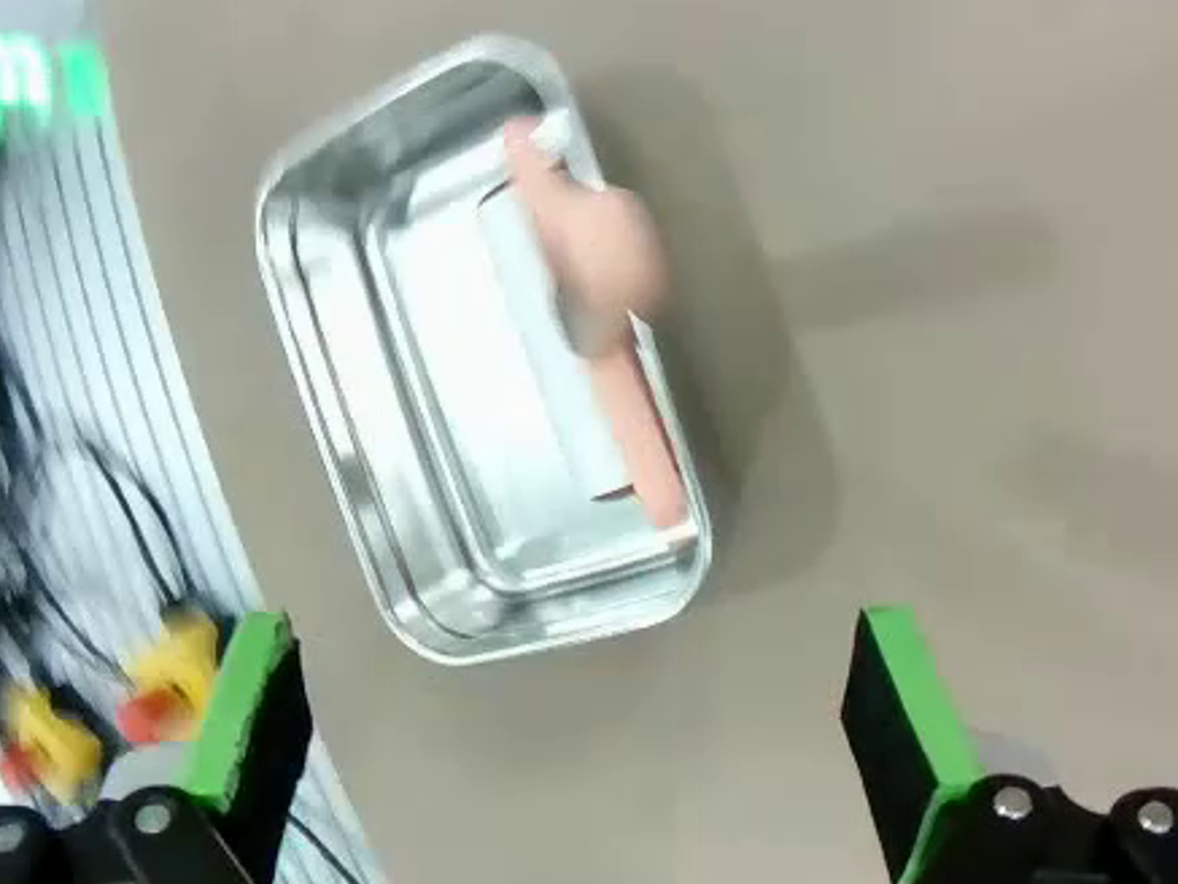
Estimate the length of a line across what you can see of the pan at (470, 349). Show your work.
Actual size ≈ 18.9 cm
Opposite edges: (386, 84), (564, 644)
Size in pixels = sqrt((564 - 386)^2 + (644 - 84)^2) = 588 px
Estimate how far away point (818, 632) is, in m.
0.33
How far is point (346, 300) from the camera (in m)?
0.36
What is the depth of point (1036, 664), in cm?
30.0
